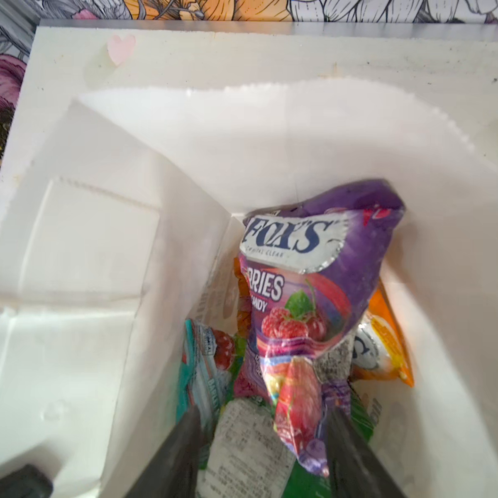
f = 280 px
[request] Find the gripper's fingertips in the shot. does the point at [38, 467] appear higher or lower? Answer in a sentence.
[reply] The point at [38, 467] is lower in the shot.
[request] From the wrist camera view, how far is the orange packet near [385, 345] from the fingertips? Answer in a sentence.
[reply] I estimate 3.7 inches.
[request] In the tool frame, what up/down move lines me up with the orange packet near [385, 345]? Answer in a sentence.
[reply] It's 0.8 inches down in the gripper's frame.
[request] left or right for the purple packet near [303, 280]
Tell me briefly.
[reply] From what I can see, right.
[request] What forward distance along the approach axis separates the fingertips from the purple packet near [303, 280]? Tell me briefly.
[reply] Approx. 1.7 inches.
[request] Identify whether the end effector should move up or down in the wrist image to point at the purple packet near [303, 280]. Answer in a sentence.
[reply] That's a move up.
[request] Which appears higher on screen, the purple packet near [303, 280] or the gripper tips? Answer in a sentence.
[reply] In the shot, the purple packet near [303, 280] appears higher than the gripper tips.
